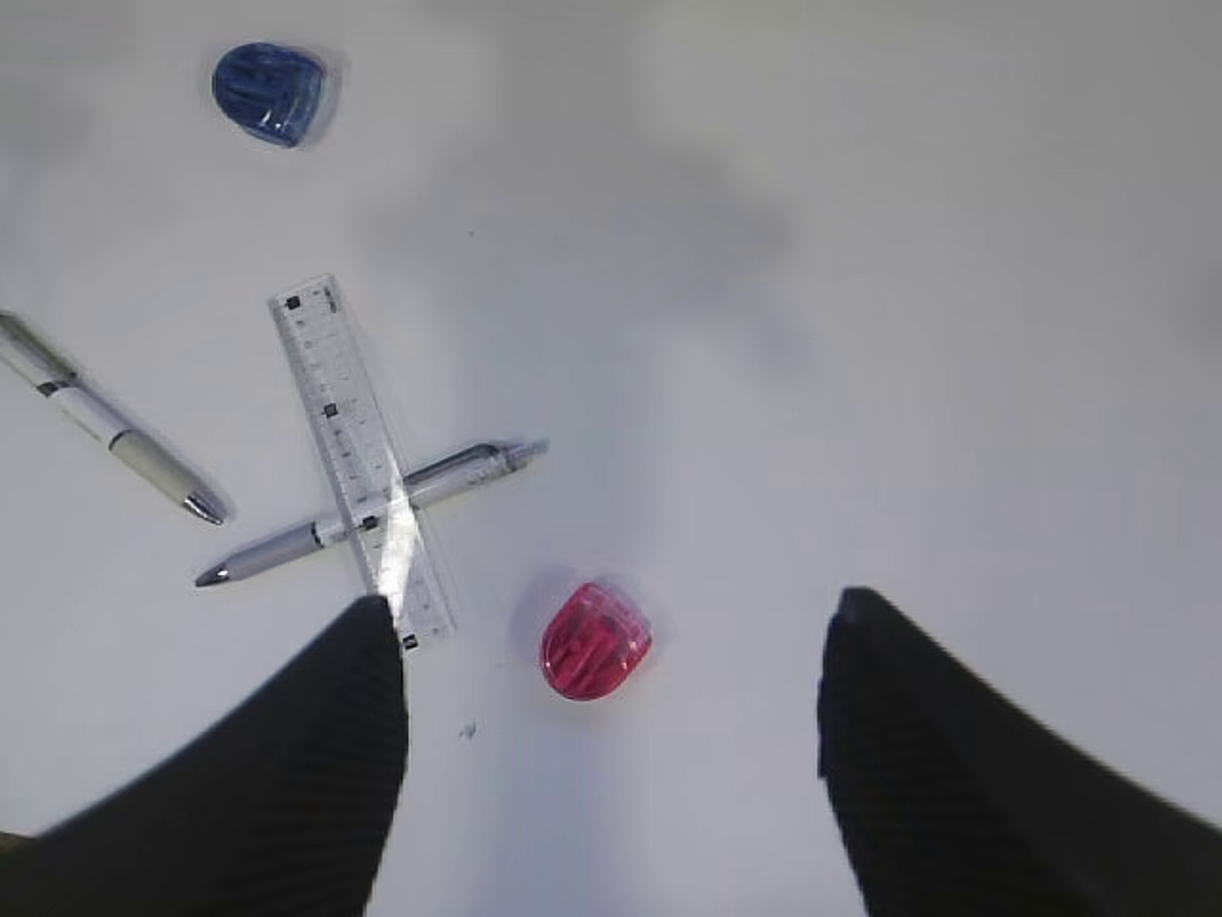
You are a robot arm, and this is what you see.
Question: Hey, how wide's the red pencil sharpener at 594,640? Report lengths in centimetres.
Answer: 4.6 cm

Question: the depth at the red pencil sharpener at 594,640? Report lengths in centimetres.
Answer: 36.5 cm

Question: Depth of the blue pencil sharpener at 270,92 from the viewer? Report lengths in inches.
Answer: 15.2 in

